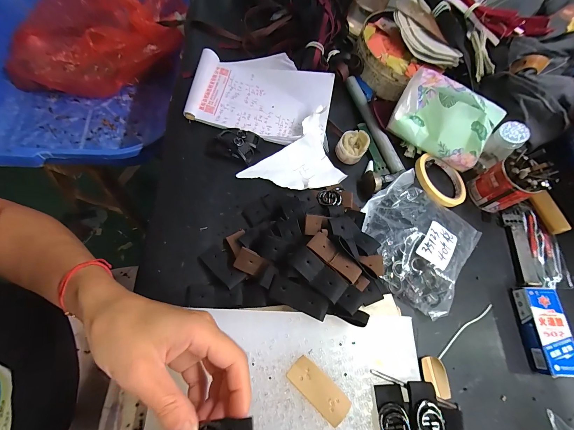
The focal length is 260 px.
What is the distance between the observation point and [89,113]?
678mm

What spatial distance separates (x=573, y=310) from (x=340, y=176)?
0.362m

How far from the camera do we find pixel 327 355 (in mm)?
264

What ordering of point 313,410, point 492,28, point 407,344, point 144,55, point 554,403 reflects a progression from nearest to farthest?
point 313,410, point 407,344, point 554,403, point 492,28, point 144,55

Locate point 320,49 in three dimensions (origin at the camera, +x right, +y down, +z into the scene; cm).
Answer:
(5.6, -28.0, 44.4)

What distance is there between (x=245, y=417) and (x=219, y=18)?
2.233 ft

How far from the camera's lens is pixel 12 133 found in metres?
0.635

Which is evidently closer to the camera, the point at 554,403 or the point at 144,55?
the point at 554,403

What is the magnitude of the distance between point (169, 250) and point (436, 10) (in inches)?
22.78

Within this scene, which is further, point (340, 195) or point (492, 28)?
point (492, 28)

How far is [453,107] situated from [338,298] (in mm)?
316

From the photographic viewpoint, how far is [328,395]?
0.809 feet

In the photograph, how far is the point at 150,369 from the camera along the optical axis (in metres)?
0.168

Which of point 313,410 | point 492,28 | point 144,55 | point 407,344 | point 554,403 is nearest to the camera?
point 313,410

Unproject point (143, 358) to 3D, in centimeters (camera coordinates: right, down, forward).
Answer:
(-9.2, 9.2, 16.8)

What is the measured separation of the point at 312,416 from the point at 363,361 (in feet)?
0.229

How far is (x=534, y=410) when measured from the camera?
31.9cm

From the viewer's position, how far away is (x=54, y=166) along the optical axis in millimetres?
629

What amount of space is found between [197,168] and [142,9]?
51.2 centimetres

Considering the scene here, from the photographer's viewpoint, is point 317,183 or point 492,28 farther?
point 492,28

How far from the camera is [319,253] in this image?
0.284 m

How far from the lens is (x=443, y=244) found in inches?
13.29

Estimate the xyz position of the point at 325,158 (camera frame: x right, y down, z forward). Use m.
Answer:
(0.060, -0.088, 0.411)
